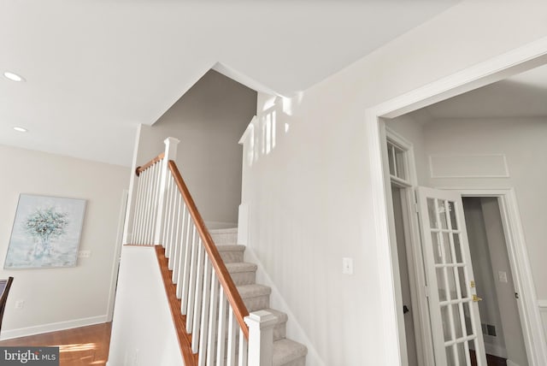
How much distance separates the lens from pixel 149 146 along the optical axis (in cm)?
328

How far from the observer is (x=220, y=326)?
135cm

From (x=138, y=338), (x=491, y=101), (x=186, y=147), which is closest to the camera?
(x=138, y=338)

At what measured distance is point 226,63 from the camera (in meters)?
2.18

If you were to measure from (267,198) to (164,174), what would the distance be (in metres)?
1.07

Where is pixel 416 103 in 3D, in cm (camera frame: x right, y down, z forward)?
(96, -53, 168)

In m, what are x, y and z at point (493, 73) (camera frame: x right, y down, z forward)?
(1.21, -0.60, 1.37)

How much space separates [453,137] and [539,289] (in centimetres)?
193

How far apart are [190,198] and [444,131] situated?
3.25 m

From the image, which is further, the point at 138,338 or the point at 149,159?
the point at 149,159

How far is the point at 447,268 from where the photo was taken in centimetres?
245

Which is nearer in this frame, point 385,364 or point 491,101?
point 385,364

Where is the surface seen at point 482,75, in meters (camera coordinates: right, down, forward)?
(1.16, -0.60, 1.39)

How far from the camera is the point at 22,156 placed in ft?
13.6

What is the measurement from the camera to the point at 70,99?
2723mm

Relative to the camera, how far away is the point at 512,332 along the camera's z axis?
314 cm

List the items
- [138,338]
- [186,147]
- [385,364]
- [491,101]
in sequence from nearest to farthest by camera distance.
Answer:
[385,364] → [138,338] → [491,101] → [186,147]

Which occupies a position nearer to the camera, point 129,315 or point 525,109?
point 129,315

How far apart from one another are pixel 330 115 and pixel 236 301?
5.50ft

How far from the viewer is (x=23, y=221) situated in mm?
3979

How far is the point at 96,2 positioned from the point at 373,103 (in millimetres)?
1972

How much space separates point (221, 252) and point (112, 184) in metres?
3.45

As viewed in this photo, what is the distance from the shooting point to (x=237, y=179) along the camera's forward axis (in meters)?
4.04
